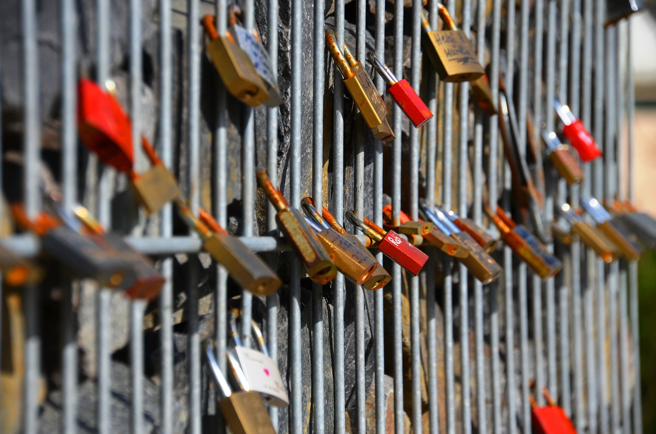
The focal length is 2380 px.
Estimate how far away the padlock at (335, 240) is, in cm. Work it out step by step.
Edges: (301, 204), (373, 273)
True size: about 5.6 cm
Apparent size = sqrt((373 - 301)^2 + (273 - 204)^2) = 100 px
Distance from the camera = focal length * true size / apparent size = 2380 * 5.6 / 100 = 133.3 cm
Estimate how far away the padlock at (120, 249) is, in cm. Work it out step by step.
Edges: (80, 205), (150, 299)
True size: about 6.1 cm
Apparent size = sqrt((150 - 80)^2 + (299 - 205)^2) = 117 px
Distance from the camera = focal length * true size / apparent size = 2380 * 6.1 / 117 = 124.1 cm
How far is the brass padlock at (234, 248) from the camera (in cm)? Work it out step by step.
Edges: (177, 199), (272, 294)
True size: about 7.3 cm
Apparent size = sqrt((272 - 177)^2 + (294 - 199)^2) = 134 px
Distance from the camera = focal length * true size / apparent size = 2380 * 7.3 / 134 = 129.7 cm
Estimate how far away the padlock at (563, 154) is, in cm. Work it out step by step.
Edges: (544, 129), (573, 184)
True size: about 4.2 cm
Apparent size = sqrt((573 - 544)^2 + (184 - 129)^2) = 62 px
Distance from the camera = focal length * true size / apparent size = 2380 * 4.2 / 62 = 161.2 cm
